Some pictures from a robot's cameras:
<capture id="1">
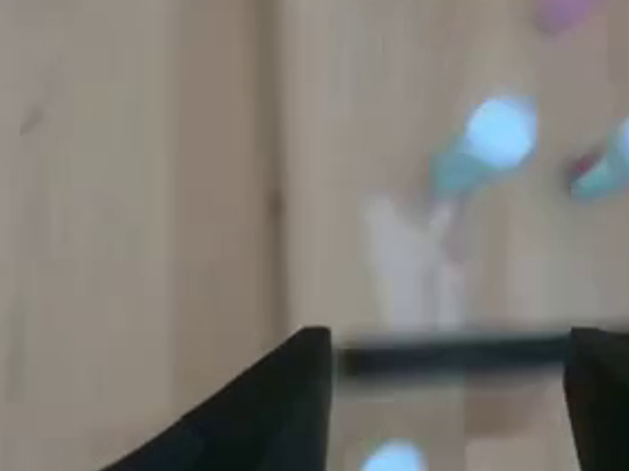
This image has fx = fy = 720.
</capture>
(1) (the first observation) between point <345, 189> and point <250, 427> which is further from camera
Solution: Point <345, 189>.
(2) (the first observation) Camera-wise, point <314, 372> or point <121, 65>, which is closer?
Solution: Point <314, 372>.
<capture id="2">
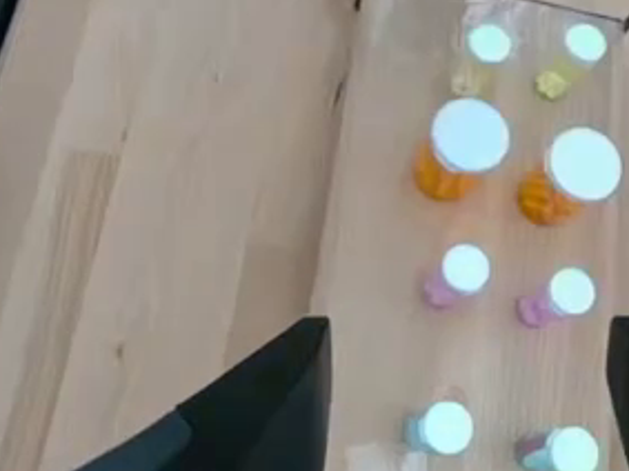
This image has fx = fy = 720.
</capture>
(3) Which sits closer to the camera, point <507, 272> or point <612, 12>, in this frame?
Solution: Point <507, 272>.
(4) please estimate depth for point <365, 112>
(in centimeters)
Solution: About 47.8cm.
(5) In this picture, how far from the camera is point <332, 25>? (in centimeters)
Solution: About 54.5cm.
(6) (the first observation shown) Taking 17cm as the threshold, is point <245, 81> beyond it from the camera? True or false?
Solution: True.
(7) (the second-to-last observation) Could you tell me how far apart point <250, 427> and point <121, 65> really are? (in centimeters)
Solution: About 32.0cm.
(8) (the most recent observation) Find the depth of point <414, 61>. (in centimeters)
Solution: About 49.2cm.
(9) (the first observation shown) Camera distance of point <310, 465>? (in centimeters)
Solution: About 8.7cm.
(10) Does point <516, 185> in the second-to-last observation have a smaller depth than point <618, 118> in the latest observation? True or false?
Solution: True.
